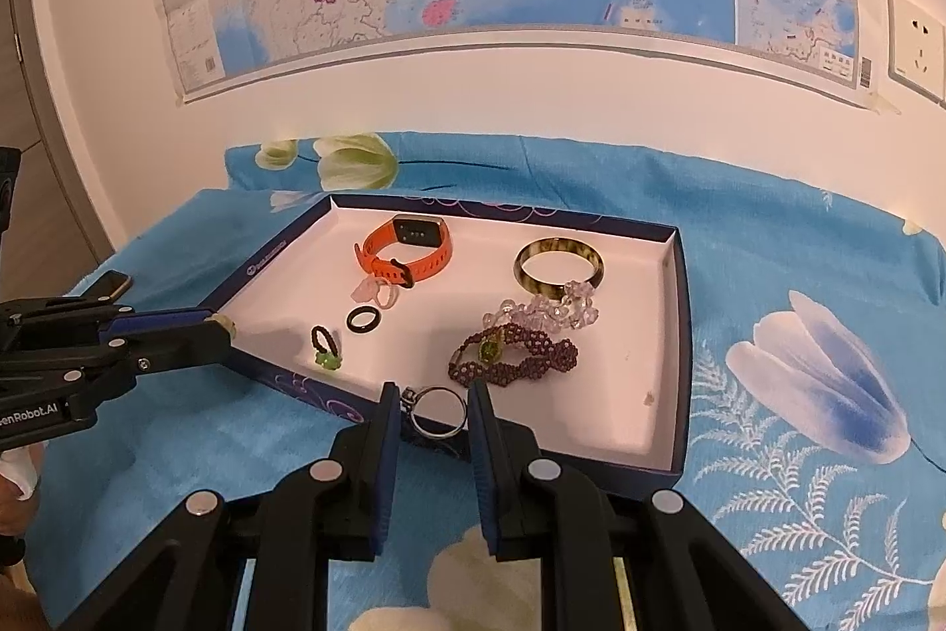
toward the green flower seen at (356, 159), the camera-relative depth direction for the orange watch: farther
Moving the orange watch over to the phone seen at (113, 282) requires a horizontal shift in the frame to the left.
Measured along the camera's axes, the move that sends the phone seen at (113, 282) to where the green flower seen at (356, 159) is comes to 27.0 cm right, 14.6 cm up and 10.0 cm forward.
